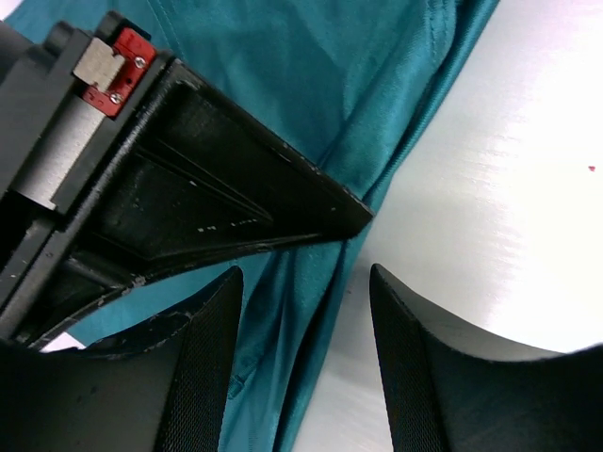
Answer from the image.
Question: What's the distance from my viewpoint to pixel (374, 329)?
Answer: 14.0 centimeters

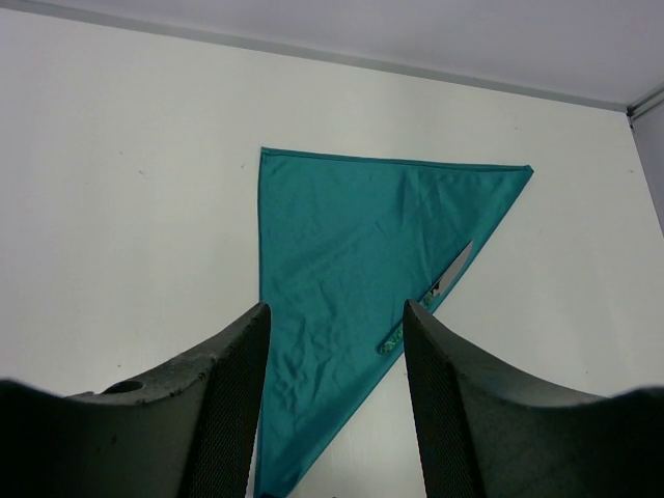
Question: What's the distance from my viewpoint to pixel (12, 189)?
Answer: 47.8 centimeters

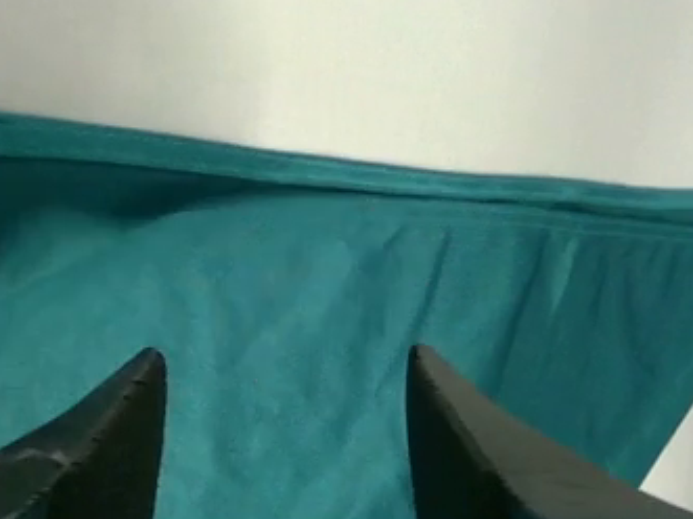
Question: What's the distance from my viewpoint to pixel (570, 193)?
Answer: 32.8 centimeters

